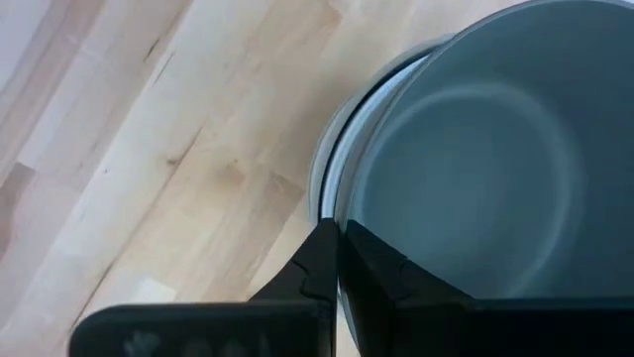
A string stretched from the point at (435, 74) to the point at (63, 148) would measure 9 in.
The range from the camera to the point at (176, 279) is 9 in.
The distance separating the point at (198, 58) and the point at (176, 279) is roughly 6 in.
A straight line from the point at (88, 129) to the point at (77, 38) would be 2 in long.
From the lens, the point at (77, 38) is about 8 in away.
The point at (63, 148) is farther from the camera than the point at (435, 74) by 4 in.
